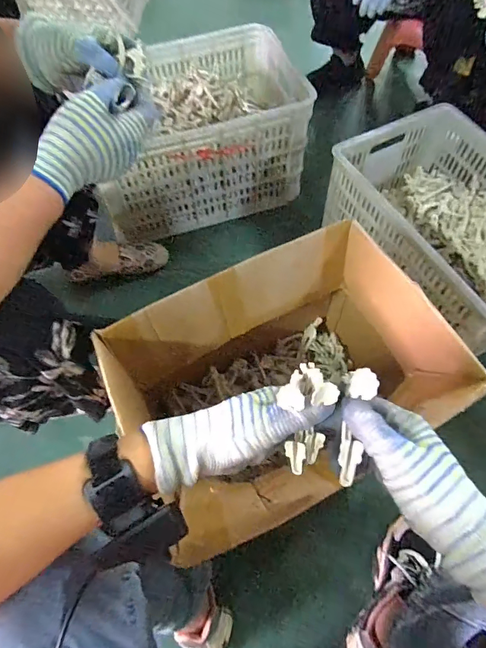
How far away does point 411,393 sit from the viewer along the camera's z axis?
1.734 feet

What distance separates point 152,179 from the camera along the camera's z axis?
86.9 centimetres

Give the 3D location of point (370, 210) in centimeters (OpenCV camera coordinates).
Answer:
(25.2, -22.5, 77.1)

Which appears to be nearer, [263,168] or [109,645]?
[109,645]

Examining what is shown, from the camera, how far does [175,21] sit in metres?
1.478

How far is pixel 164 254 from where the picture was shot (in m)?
0.985

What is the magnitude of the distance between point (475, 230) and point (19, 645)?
0.891 metres

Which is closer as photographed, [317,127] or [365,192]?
[365,192]

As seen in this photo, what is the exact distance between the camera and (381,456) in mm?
284

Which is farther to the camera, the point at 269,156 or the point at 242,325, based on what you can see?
the point at 269,156

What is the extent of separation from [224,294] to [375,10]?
74.3 centimetres

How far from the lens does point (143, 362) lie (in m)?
0.561

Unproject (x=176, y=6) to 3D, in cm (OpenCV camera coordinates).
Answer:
(-24.7, -117.8, 144.3)

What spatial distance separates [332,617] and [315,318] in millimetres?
536

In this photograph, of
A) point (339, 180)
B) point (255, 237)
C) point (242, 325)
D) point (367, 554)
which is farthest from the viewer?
point (255, 237)

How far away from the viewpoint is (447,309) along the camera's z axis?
27.11 inches

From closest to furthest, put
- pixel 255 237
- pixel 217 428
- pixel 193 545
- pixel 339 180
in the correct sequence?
pixel 217 428
pixel 193 545
pixel 339 180
pixel 255 237

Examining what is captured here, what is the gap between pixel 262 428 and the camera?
11.65 inches

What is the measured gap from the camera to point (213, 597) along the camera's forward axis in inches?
23.21

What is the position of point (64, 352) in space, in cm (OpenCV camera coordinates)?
(-20.4, 3.3, 44.6)

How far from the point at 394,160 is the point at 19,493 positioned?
37.38 inches

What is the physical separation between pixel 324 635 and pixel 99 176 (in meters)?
0.799

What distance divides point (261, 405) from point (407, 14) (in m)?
1.045
